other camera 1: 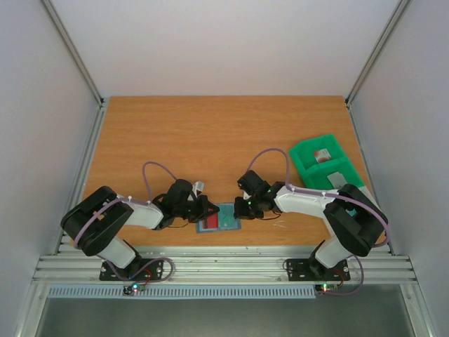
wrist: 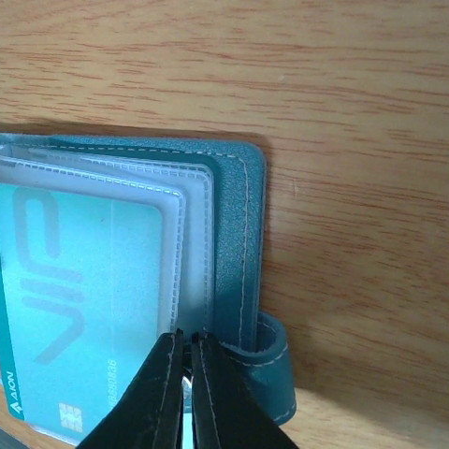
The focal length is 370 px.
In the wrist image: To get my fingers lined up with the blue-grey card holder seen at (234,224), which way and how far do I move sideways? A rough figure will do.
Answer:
right: 0.01 metres
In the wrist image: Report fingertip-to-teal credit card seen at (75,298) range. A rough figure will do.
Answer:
approx. 0.03 metres
